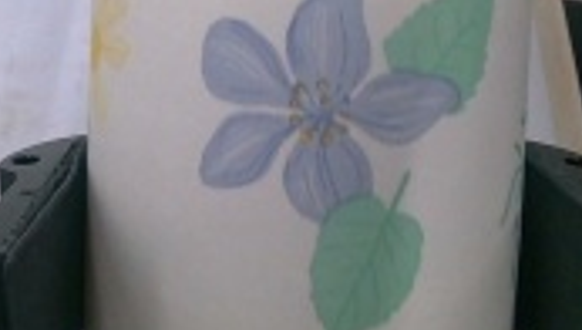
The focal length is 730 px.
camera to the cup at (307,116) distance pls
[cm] It's about 7.8 centimetres away.
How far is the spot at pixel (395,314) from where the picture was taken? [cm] Its depth is about 8.2 centimetres.
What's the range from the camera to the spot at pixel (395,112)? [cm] 8.0 centimetres, roughly.
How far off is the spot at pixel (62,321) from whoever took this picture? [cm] Roughly 8.7 centimetres from the viewpoint.
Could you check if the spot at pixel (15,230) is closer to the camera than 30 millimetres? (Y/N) N
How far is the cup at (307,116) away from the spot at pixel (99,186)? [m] My estimate is 0.029 metres.
